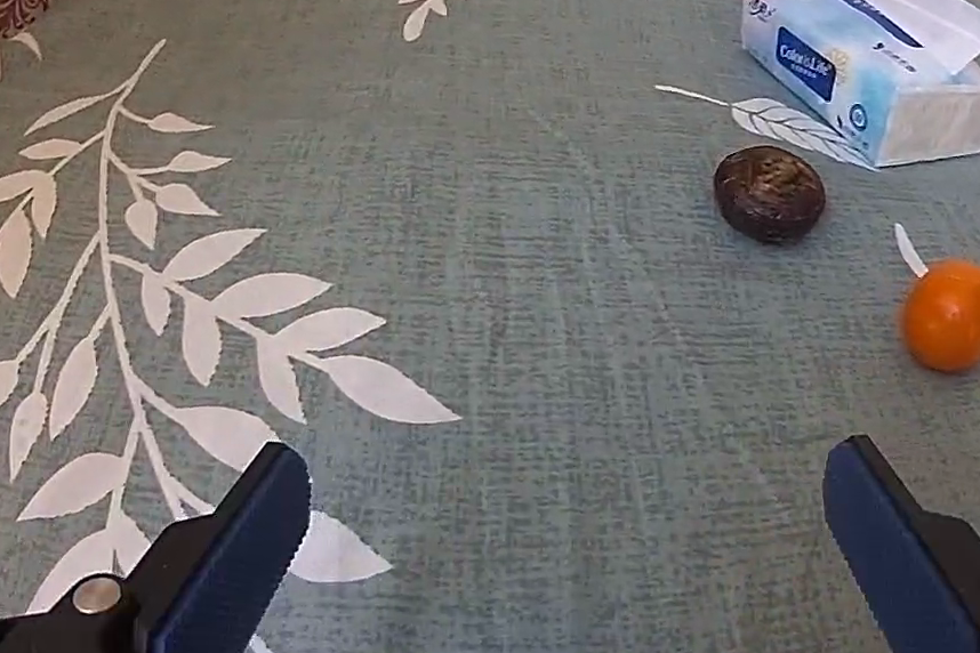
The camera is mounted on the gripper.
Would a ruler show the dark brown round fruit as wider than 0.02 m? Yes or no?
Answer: Yes.
